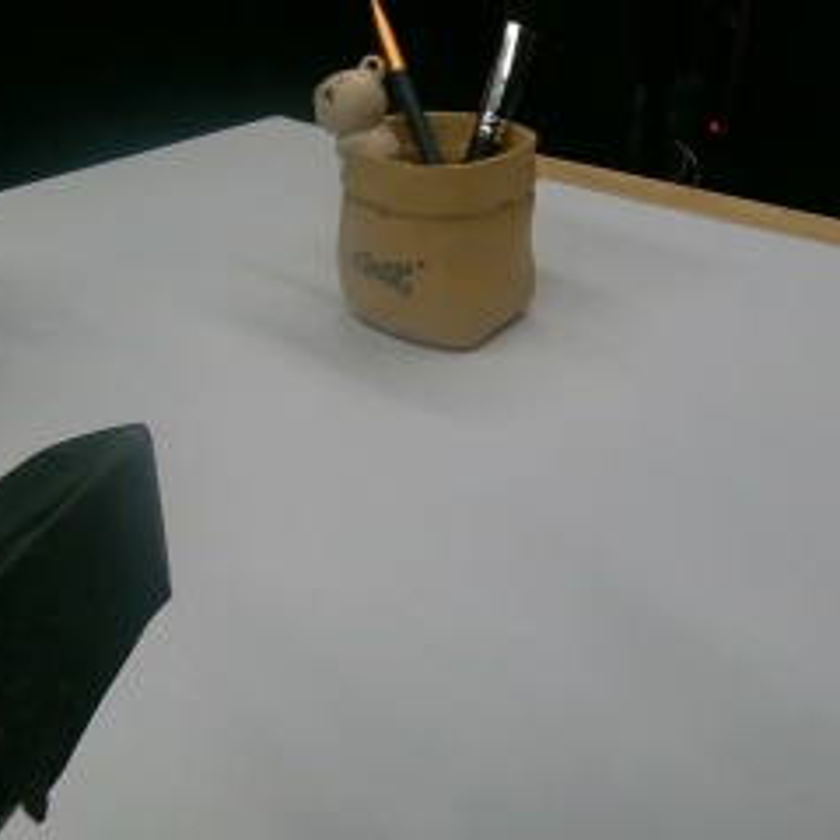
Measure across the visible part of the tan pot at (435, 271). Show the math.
Real size: about 7.7 cm
Opposite edges: (341, 227), (530, 239)
Size in the image = sqrt((530 - 341)^2 + (239 - 227)^2) = 189 px
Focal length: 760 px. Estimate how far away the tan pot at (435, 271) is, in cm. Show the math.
Depth = focal length * real size / size in the image = 760 * 7.7 / 189 = 31.0 cm
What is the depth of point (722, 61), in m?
1.851
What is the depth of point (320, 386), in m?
0.296
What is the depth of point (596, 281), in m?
0.364
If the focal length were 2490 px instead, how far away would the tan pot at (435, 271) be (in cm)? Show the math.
Depth = focal length * real size / size in the image = 2490 * 7.7 / 189 = 101.4 cm
